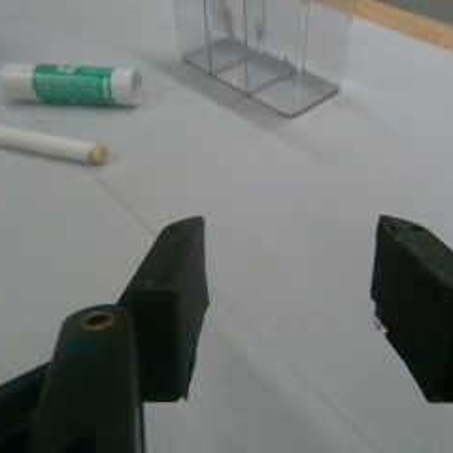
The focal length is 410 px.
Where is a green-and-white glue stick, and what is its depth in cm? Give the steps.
Position in the image: (72, 83)
Edge pixels: (68, 105), (70, 67)
Apparent size = √((70 − 68)² + (105 − 67)²) = 38 px
Real size ≈ 2.5 cm
Depth = focal length × real size ÷ apparent size = 410 × 2.5 ÷ 38 = 27.0 cm
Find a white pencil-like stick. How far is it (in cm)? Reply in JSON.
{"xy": [4, 136], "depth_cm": 25.8}
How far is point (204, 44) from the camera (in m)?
0.30
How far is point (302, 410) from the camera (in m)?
0.15
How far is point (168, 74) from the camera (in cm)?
32.6
